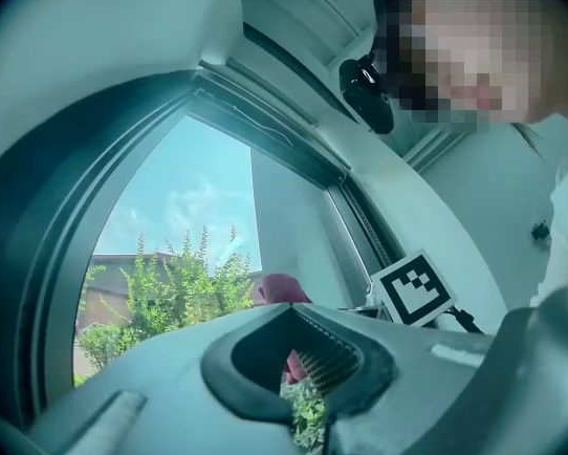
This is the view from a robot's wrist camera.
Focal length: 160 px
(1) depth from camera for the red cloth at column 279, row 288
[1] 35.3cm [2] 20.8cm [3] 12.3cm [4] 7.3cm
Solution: [2]
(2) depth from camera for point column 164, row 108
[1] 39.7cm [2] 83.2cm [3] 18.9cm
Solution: [3]
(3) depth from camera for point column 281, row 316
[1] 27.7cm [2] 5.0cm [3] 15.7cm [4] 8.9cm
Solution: [4]
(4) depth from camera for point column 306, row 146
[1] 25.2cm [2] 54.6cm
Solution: [2]
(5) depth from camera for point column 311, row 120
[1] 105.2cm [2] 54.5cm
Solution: [1]
